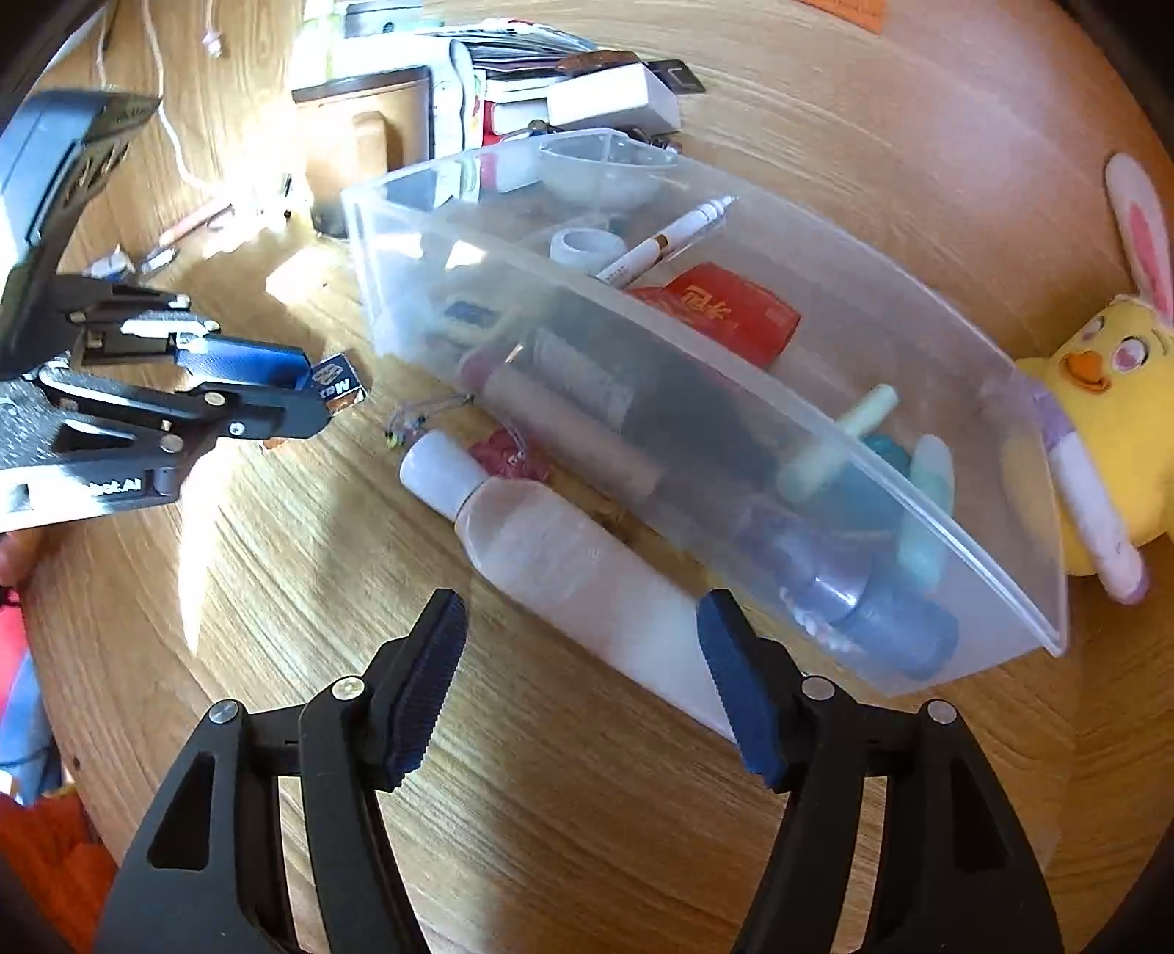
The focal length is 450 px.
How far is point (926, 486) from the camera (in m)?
0.138
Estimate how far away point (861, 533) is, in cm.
9.0
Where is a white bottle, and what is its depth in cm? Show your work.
Position in the image: (523, 538)
Edge pixels: (550, 623), (611, 536)
Size in the image = sqrt((611 - 550)**2 + (623 - 536)**2) = 106 px
True size ~ 3.1 cm
Distance = focal length * true size / size in the image = 450 * 3.1 / 106 = 13.2 cm
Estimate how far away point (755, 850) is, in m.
0.093
